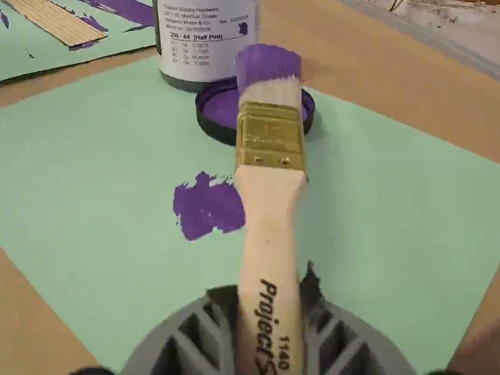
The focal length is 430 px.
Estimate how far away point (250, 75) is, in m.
0.19
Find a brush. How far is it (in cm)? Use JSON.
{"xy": [269, 178], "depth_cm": 14.6}
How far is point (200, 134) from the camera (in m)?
0.25
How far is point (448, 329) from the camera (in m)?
0.15
